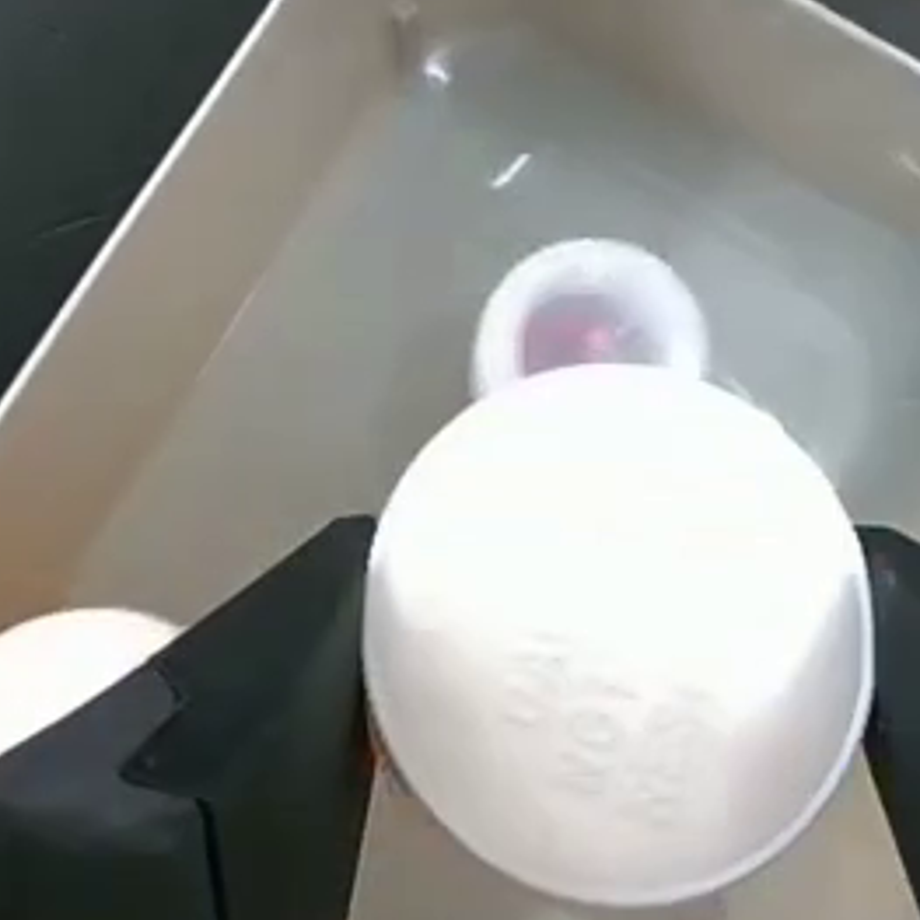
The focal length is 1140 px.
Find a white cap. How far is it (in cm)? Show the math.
Pixel: (617, 596)
Opposite edges: (617, 369), (617, 904)
Span in the image = 904 - 369 = 535 px
Real span ≈ 4.4 cm
Depth = focal length × real span / span in the image = 1140 × 4.4 / 535 = 9.4 cm
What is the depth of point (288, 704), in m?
0.073
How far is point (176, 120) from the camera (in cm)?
21.8
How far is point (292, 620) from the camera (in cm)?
8.2
